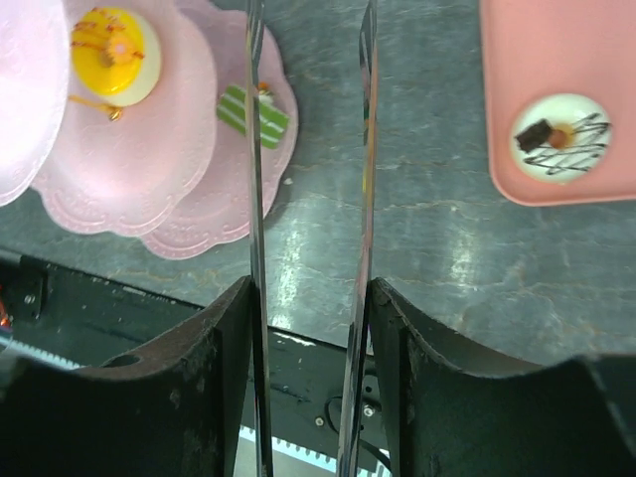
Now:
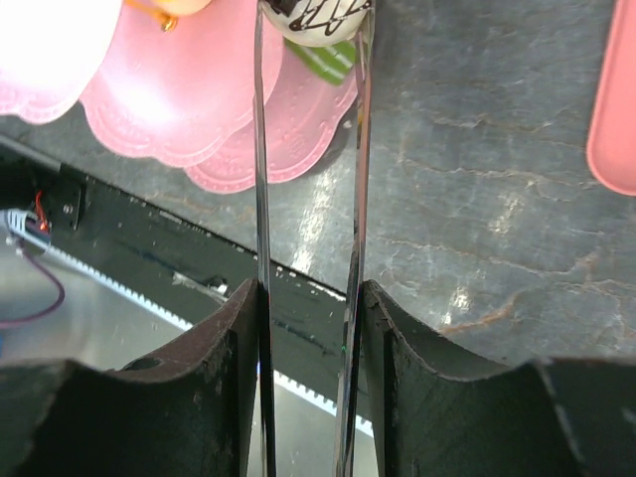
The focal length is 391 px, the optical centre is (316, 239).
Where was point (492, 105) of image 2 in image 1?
[408, 148]
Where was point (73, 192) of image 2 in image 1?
[34, 282]
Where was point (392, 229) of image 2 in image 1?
[343, 269]
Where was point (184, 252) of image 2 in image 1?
[150, 324]
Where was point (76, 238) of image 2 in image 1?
[39, 327]
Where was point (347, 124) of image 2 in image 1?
[288, 181]
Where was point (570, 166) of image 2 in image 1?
[483, 189]
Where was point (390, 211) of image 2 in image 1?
[338, 252]
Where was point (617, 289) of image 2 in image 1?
[547, 290]
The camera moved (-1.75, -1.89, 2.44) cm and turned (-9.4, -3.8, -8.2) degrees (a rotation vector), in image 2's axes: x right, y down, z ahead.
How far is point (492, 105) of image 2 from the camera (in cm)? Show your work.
Same point in image 1: (408, 148)
Lens distortion: small
Corrected for the turn = (408, 148) rotated by (9.4, 3.8, 8.2) degrees = (459, 92)
Disparity in x = 459 - 492 = -33 px
Pixels from centre = 459 - 316 = 143 px
Depth = (focal length * move right - pixels from centre * move ahead) / disparity = (391 * (-1.75) - 143 * 2.44) / (-33) = (-684.25 - 348.92) / (-33) = -1033.17 / (-33) = 31.3 cm
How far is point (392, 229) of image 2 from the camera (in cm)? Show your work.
Same point in image 1: (343, 269)
Lens distortion: small
Corrected for the turn = (343, 269) rotated by (9.4, 3.8, 8.2) degrees = (369, 210)
Disparity in x = 369 - 392 = -23 px
Pixels from centre = 369 - 316 = 53 px
Depth = (focal length * move right - pixels from centre * move ahead) / disparity = (391 * (-1.75) - 53 * 2.44) / (-23) = (-684.25 - 129.32) / (-23) = -813.57 / (-23) = 35.4 cm
